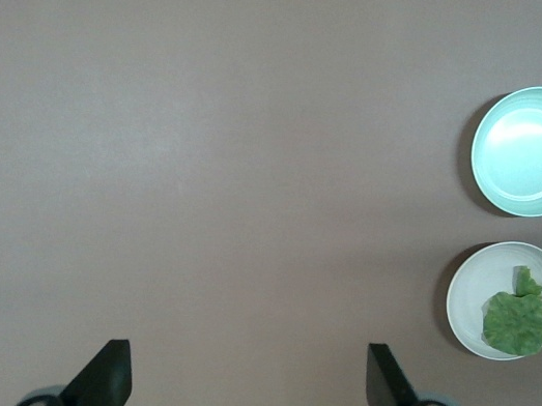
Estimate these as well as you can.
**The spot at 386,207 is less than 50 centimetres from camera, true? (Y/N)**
N

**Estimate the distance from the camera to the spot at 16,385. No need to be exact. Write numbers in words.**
Sixty-seven centimetres

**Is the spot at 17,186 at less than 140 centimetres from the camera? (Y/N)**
Y

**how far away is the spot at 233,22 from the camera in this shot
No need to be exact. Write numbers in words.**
Sixty-one centimetres

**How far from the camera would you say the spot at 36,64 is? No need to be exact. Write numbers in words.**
Sixty-two centimetres

